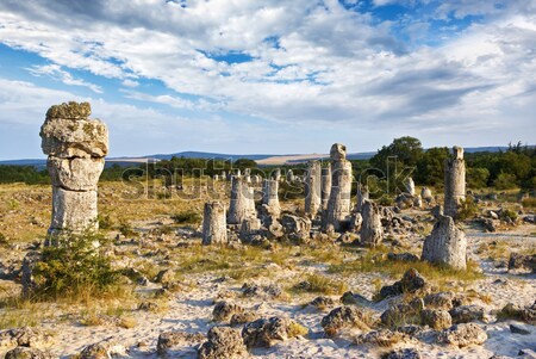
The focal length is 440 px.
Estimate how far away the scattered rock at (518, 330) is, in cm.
615.8
